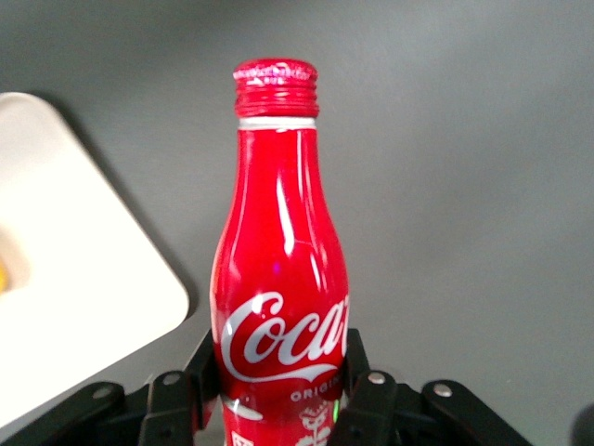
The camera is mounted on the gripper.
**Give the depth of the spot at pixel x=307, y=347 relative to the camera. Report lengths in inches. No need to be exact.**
It's about 5 inches away.

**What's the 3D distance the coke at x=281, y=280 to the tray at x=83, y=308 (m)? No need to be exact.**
roughly 0.35 meters

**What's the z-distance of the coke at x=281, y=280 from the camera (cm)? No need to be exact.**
The depth is 11 centimeters.

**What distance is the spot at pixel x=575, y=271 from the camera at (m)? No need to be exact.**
Roughly 0.40 meters from the viewpoint.

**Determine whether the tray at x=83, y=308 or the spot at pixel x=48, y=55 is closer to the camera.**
The spot at pixel x=48, y=55, it seems.

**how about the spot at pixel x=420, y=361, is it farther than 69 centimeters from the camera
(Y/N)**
N

